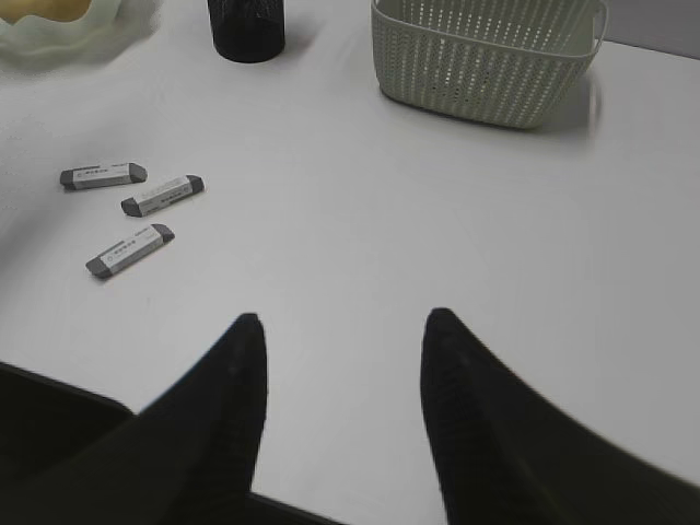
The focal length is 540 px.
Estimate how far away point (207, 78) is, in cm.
54.6
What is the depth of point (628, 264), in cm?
42.6
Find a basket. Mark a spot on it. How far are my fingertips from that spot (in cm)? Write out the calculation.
Where the fingertips would meet: pixel (346, 355), depth ≈ 12.1 cm
Basket: pixel (487, 60), depth ≈ 46.2 cm
Ahead = object depth - fingertip depth = 46.2 - 12.1 = 34.1 cm
Right of the fingertips ≈ 11.7 cm
Down from the fingertips ≈ -18.1 cm
Straight-line distance = √(ahead² + right² + down²) = √(34.1² + 11.7² + (-18.1)²) = 40.3 cm
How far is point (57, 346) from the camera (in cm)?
35.7
